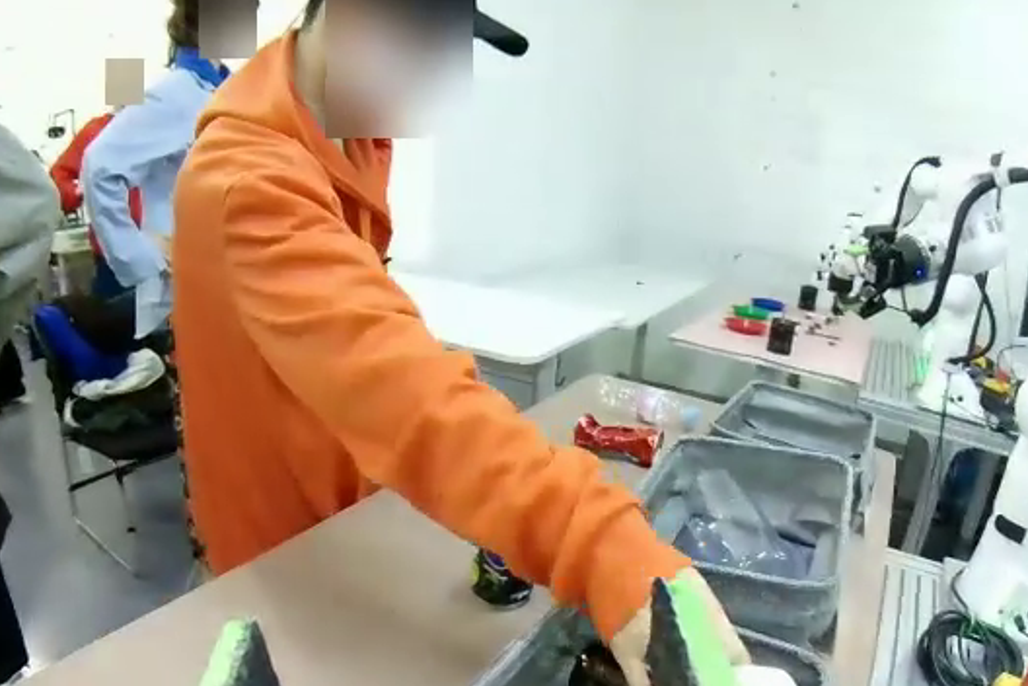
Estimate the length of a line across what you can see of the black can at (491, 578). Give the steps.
Actual span ≈ 6.2 cm
Opposite edges: (473, 563), (521, 605)
Apparent span = sqrt((521 - 473)^2 + (605 - 563)^2) = 64 px
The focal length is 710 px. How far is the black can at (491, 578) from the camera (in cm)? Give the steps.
Distance = focal length * actual span / apparent span = 710 * 6.2 / 64 = 68.8 cm
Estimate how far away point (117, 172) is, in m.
1.239
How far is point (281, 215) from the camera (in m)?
0.595
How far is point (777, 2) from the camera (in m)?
2.730
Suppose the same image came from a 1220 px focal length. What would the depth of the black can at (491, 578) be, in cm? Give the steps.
Distance = focal length * actual span / apparent span = 1220 * 6.2 / 64 = 118.2 cm
